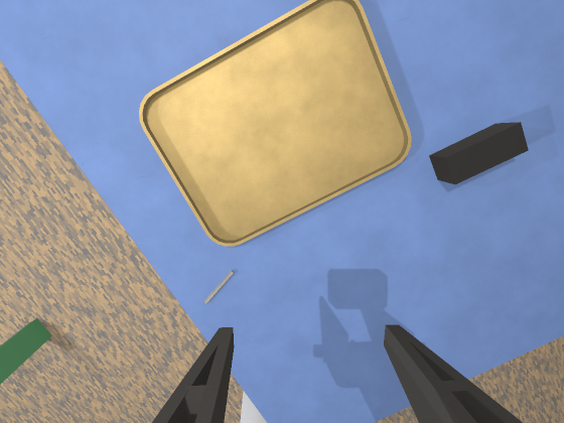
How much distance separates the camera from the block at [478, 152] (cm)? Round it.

Maybe 34 cm.

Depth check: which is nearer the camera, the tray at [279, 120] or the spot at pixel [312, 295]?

The tray at [279, 120] is in front.

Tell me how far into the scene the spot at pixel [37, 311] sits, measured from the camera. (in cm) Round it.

Somewhere near 130 cm.

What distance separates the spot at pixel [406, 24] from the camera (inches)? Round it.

Approximately 13 in.

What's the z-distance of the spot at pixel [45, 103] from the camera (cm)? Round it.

Approximately 34 cm.

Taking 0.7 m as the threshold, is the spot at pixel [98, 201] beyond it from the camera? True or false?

true

